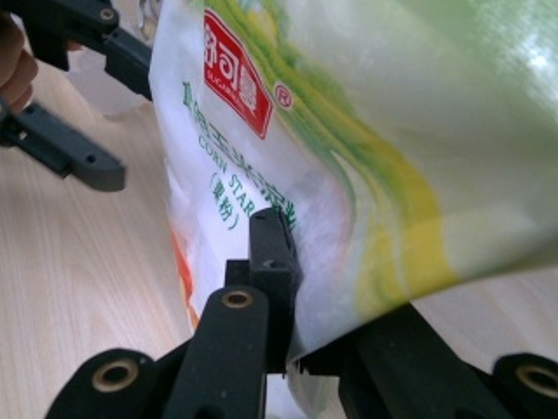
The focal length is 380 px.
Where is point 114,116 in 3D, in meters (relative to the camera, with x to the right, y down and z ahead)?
(-0.139, -0.079, 0.309)

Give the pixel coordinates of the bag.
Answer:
(368, 149)

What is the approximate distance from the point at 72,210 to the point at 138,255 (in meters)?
0.072

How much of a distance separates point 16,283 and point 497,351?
0.900 ft

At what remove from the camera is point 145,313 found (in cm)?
21.0

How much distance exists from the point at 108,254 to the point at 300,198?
185mm

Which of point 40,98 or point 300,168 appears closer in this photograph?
point 300,168

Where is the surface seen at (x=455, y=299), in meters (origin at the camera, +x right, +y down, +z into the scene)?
(0.086, 0.044, 0.193)

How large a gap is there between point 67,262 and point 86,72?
13.5 centimetres

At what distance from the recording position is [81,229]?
249mm

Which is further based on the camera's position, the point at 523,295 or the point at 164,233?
the point at 164,233

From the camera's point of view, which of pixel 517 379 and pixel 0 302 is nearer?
pixel 517 379

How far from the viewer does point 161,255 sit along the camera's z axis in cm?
23.0

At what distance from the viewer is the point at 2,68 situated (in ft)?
0.535

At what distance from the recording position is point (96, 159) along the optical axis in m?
0.133

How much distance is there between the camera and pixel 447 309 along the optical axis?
0.626ft

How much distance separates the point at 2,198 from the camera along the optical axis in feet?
0.903

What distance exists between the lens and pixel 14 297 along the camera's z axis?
0.227 meters
